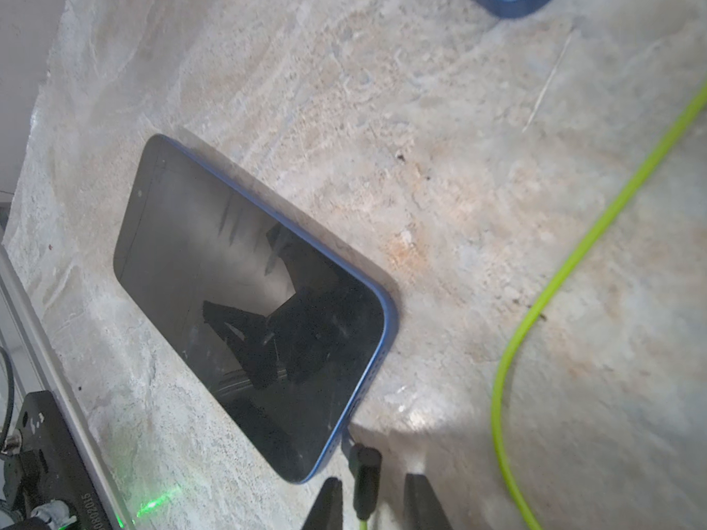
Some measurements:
Query: What's the spatial distance between the black bracket @ (x=53, y=474) and the spot at (x=295, y=356)?
Result: approx 189 mm
Query: How far is it from the spot at (x=148, y=100) over to the spot at (x=284, y=118)?
Result: It comes to 104 mm.
Query: Find the distance between the small black plug @ (x=366, y=474) and the camera.
Result: Its depth is about 97 mm.
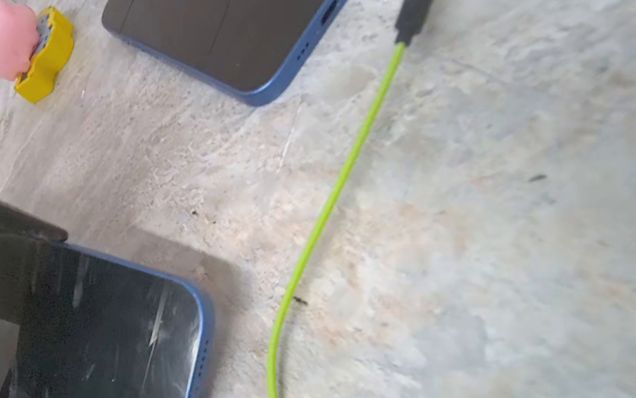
Query: What's the spatial distance between the spot at (x=242, y=232) and the pink toy @ (x=17, y=43)?
Result: approx 222 mm
Query: How far is it from the spot at (x=327, y=385) over to the spot at (x=593, y=346)?
Result: It comes to 55 mm.
Query: Find the distance between the pink toy @ (x=17, y=43) and the camera.
Result: Its depth is about 268 mm.
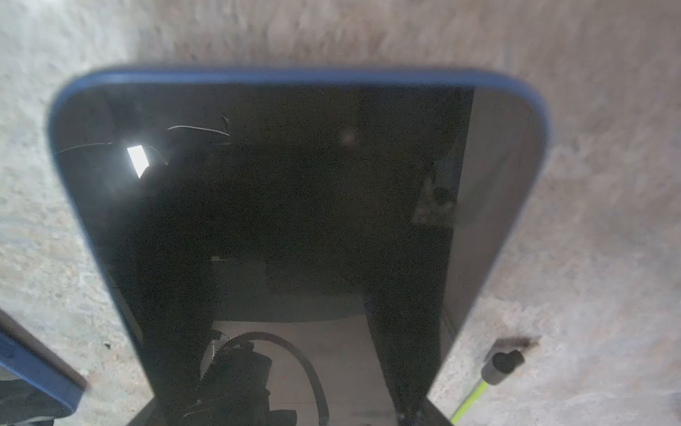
Query: What's the spatial distance between the loose plug @ (x=504, y=362) and the spot at (x=171, y=413)?
Result: approx 112 mm
Query: How far is it from the spot at (x=493, y=328) over to the spot at (x=513, y=211)?
Result: It comes to 55 mm.
Query: Find the distance between the loose plug @ (x=504, y=362) and the camera.
Result: Its depth is about 118 mm.
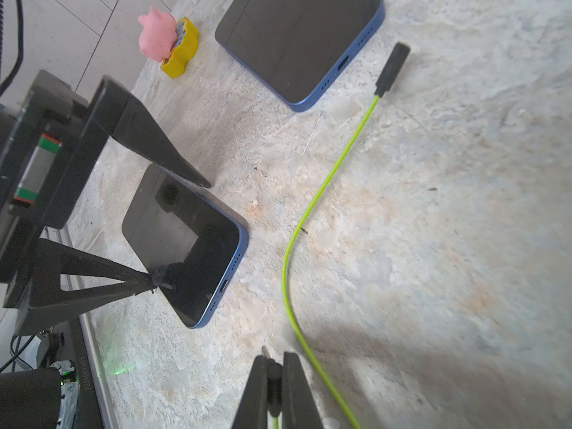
Query: What's the spatial distance between the spot at (x=105, y=389) and the earphone plug @ (x=272, y=379)?
Result: approx 203 mm
Query: How far is it from the spot at (x=195, y=117) over to the spot at (x=360, y=118)?
Result: It comes to 161 mm.
Query: Find the distance between the spot at (x=6, y=401) and the camera.
Result: Its depth is about 159 mm.
